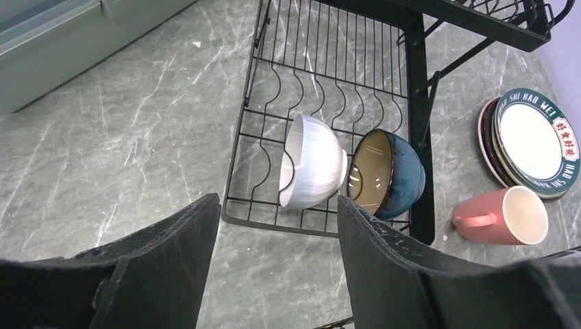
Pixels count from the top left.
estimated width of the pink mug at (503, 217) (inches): 3.0
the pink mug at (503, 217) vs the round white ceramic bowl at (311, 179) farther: pink mug
